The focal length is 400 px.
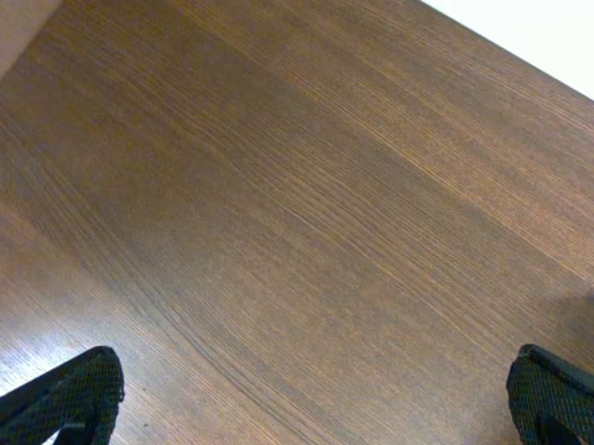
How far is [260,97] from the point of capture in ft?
1.37

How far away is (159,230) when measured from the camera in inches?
16.29

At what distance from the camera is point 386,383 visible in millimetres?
357

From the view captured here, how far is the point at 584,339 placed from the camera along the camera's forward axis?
0.33 meters

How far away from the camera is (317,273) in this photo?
1.252 feet

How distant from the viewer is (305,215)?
15.41 inches

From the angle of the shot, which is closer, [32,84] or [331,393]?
[331,393]

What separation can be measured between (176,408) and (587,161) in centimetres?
45.0

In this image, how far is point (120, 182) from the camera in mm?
428

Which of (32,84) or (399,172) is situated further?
(32,84)

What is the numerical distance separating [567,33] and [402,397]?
1.134 feet

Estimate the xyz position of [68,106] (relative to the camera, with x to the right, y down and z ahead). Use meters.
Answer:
(-0.248, -0.126, 0.452)

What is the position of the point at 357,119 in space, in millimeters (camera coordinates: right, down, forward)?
(60, -103, 396)

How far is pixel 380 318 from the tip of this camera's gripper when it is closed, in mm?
286

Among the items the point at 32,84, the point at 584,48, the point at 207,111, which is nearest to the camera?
the point at 584,48

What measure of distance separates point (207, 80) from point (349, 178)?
18.4 cm

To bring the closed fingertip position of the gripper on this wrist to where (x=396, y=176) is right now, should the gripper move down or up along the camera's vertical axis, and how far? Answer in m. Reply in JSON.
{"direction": "up", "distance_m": 0.079}

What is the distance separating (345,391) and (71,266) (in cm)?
30.2

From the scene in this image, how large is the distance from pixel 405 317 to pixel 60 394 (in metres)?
0.33

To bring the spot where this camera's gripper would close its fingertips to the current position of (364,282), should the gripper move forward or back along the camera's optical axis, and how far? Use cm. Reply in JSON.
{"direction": "forward", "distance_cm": 27.8}

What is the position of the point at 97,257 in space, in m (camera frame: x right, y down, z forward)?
(-0.202, 0.036, 0.421)

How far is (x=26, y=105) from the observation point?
1.511 ft

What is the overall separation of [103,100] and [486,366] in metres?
0.47

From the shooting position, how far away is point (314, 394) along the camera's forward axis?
36.6cm

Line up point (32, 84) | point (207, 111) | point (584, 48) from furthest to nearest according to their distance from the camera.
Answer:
point (32, 84) → point (207, 111) → point (584, 48)

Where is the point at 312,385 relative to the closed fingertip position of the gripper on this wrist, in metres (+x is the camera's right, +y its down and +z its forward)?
(0.009, 0.115, 0.273)

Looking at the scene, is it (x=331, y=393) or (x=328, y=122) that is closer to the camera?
(x=331, y=393)
